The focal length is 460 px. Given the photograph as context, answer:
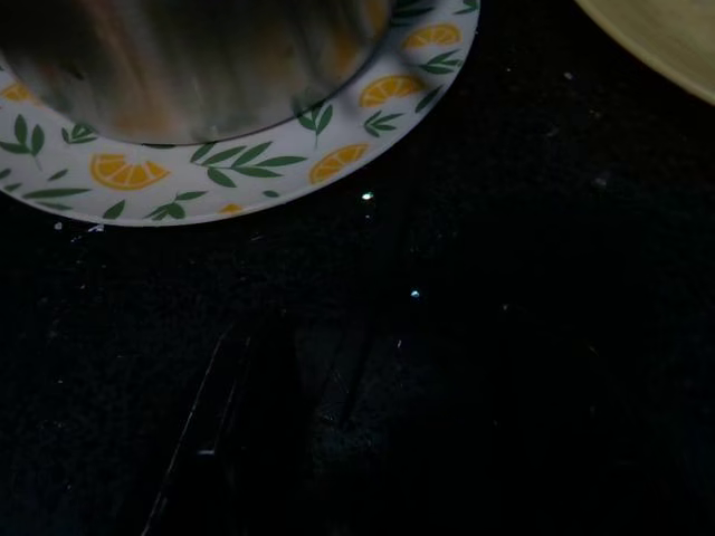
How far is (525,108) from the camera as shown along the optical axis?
0.153 metres

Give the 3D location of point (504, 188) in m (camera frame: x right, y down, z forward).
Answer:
(0.044, -0.023, 0.141)

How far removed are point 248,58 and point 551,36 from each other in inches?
4.35

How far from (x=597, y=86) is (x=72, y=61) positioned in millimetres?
164

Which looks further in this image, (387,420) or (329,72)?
(329,72)

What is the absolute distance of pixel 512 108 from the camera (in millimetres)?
154

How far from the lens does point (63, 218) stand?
5.76 inches

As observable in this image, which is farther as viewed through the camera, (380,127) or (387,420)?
(380,127)

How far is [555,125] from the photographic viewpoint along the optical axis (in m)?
0.150

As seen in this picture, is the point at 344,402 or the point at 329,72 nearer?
the point at 344,402

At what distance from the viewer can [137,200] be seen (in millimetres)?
134

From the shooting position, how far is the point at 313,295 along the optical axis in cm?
12.8

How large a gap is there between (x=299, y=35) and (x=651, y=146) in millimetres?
115

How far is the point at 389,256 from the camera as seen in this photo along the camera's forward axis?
13.2 cm

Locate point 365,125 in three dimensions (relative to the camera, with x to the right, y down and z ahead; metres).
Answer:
(0.001, -0.043, 0.143)

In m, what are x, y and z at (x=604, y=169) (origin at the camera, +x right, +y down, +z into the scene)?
(0.076, -0.029, 0.142)

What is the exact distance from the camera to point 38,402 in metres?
0.120

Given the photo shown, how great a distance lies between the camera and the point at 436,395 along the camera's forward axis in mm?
113

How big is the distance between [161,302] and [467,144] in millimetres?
106

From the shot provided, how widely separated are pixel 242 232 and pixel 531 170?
0.092 metres
